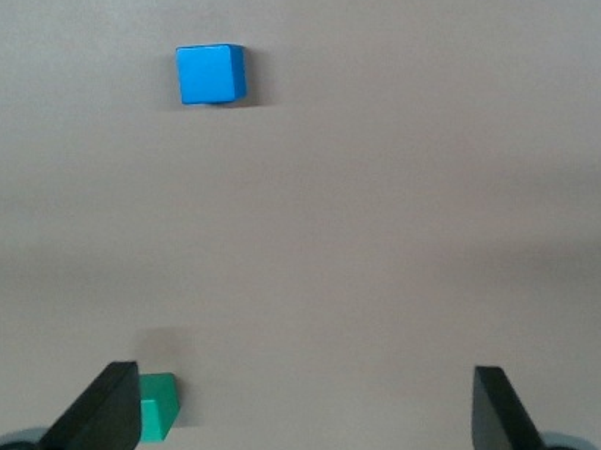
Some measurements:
**Question:** sideways and vertical correction to aim the gripper at the blue cube at (210, 74)? (Unit: m)
**Answer:** left: 0.106, up: 0.107

**Question:** So how far away from us is the blue cube at (210, 74) in this picture? (Unit: m)
**Answer:** 0.490

